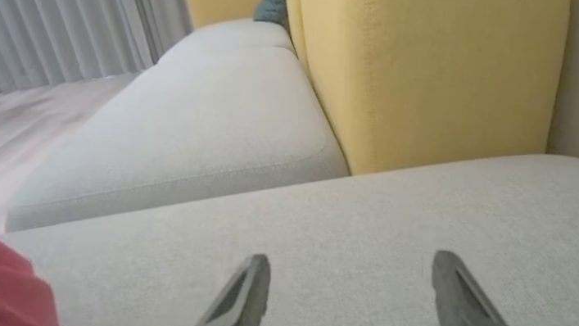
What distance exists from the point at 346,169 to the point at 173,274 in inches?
16.98

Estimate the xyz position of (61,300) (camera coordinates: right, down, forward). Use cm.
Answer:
(-18.4, 11.2, 33.6)

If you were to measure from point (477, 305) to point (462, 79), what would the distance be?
0.54 m

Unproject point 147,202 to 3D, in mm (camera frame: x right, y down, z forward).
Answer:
(-219, 64, 659)

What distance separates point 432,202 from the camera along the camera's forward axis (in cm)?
39.1

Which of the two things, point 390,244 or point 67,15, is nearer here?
point 390,244

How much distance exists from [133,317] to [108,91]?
322.5cm

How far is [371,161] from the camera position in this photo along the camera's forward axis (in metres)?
0.63

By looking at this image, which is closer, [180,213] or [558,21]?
[180,213]

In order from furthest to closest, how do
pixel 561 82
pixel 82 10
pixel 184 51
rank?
pixel 82 10, pixel 184 51, pixel 561 82

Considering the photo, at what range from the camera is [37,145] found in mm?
2209

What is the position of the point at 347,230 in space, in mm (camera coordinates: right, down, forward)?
(53, 61, 361)

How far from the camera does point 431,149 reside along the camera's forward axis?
593 mm

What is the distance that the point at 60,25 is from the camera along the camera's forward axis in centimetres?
371.2

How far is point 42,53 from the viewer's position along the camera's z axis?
12.394 ft

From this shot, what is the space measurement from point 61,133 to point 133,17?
164.2cm

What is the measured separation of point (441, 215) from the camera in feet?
1.19

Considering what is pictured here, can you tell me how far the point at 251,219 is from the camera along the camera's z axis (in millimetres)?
414

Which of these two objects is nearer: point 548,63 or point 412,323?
point 412,323

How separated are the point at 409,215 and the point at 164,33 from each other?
3.73 metres

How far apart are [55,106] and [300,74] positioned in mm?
2450

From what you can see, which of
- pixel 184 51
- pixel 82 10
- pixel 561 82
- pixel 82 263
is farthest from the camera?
pixel 82 10

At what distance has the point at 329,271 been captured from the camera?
312mm
